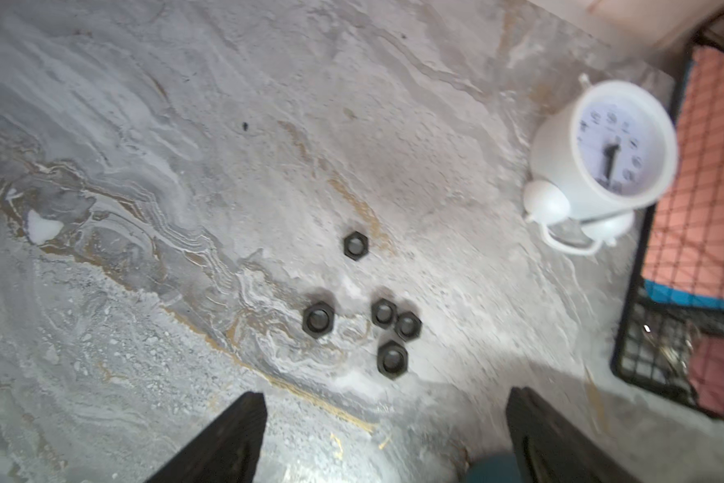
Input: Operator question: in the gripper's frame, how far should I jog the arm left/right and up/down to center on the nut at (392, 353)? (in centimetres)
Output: right 0.4 cm and down 6.5 cm
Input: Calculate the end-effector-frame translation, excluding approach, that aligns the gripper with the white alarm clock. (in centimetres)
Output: right 15.8 cm and up 5.4 cm
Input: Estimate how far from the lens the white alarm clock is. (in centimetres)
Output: 20.1 cm
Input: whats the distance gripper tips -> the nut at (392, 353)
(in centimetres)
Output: 10.2 cm
